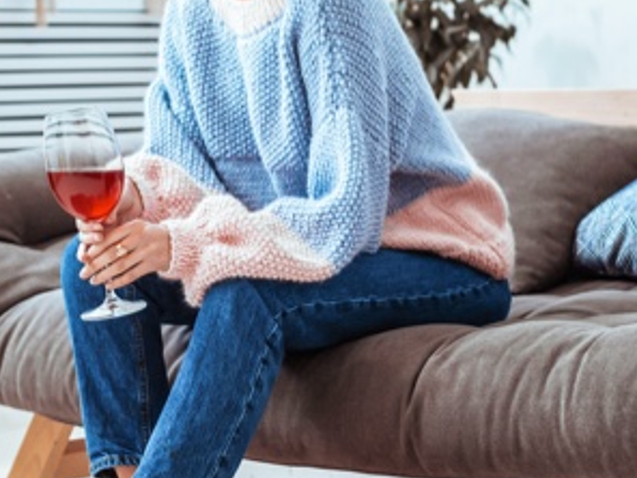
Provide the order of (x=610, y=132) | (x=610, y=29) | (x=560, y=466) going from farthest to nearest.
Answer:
(x=610, y=29)
(x=610, y=132)
(x=560, y=466)

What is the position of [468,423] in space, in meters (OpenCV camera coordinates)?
(0.17, 0.21, 2.20)

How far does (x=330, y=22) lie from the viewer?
233 centimetres

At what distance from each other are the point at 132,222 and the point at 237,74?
14.9 inches

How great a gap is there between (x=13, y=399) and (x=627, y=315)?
88cm

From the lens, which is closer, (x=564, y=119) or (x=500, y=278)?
(x=500, y=278)

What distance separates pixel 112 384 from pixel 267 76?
44cm

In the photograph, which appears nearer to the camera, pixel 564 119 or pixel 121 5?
pixel 564 119

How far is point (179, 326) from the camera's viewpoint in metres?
2.56

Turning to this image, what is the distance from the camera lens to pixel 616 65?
4.18m

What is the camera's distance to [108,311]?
216cm

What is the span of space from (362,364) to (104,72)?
2117 mm

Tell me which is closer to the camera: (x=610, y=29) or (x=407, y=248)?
(x=407, y=248)

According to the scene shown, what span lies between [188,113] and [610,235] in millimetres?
800

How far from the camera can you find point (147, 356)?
236cm

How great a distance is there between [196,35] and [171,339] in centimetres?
41

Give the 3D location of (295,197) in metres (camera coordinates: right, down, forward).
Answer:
(-0.03, -0.05, 2.39)

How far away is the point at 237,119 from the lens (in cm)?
249

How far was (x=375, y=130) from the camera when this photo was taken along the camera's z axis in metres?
2.32

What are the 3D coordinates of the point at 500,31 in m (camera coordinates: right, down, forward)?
(0.41, -0.47, 4.23)

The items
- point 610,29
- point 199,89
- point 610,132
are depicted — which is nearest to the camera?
point 199,89

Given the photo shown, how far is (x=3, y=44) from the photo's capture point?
4.07 metres

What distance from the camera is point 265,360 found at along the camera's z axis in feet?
7.35
